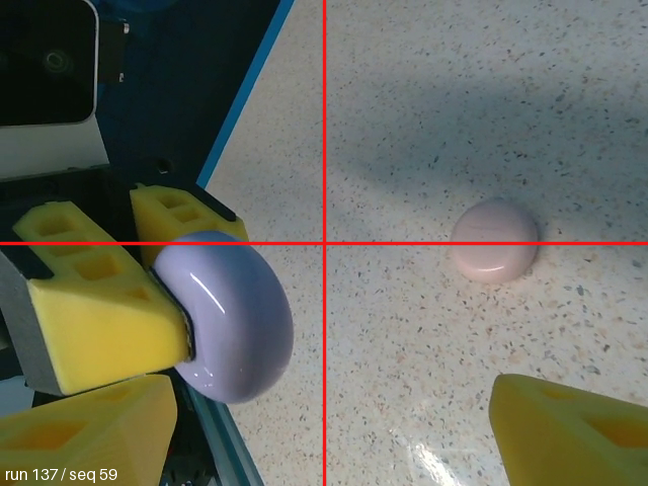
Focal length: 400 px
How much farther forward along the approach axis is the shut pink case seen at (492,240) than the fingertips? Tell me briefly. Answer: Estimated 132 mm.
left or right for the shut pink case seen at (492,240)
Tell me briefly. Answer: For the shut pink case seen at (492,240), it's right.
